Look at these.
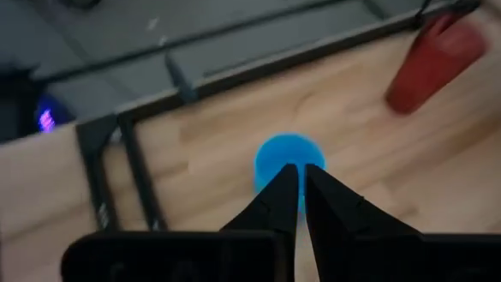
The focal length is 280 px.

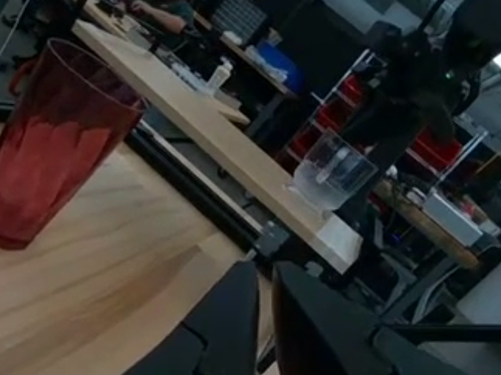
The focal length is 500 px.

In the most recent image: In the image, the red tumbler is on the left.
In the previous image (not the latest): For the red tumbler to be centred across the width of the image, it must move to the left.
